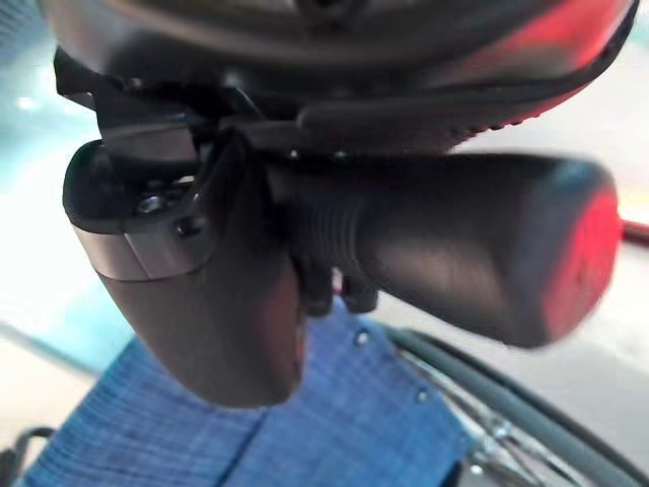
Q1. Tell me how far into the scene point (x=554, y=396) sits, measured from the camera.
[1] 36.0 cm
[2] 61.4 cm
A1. 2

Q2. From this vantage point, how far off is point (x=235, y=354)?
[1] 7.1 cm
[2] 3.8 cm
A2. 1

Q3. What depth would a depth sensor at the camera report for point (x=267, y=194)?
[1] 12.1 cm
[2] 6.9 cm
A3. 2

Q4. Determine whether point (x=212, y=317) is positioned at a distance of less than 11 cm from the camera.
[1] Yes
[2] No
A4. 1

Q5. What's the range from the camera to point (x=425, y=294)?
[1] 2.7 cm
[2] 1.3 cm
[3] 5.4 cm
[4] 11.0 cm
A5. 3

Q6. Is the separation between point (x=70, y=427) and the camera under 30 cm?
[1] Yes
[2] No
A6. 1

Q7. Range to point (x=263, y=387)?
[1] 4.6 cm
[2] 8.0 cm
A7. 2

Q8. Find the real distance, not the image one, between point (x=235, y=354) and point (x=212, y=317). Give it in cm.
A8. 1.3 cm.

